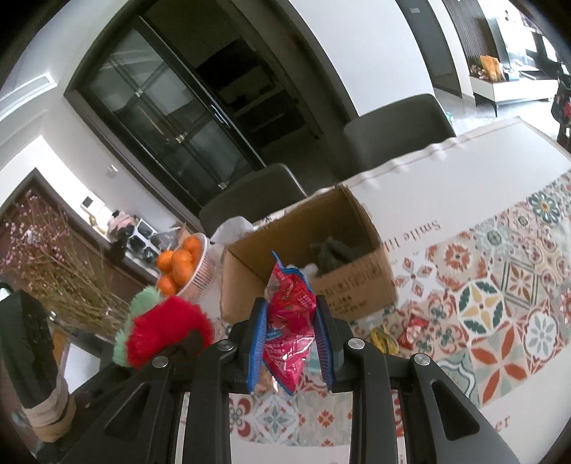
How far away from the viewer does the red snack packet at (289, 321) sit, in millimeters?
approx. 113 millimeters
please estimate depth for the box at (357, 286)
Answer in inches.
approx. 10.2 inches
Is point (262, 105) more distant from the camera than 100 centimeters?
yes
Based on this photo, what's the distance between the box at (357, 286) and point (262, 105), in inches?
approx. 129.6 inches
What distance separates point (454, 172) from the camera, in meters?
approx. 0.392 meters
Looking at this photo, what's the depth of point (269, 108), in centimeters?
approx. 277.8 centimeters
